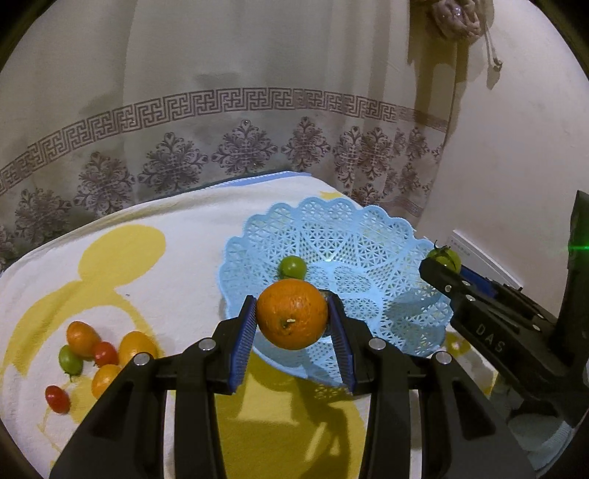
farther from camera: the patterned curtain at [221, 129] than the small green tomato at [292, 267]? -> Yes.
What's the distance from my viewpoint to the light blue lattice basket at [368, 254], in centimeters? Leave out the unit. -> 26.2
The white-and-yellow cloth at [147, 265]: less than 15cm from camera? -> No.
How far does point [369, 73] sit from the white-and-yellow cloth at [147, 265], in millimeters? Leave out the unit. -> 541
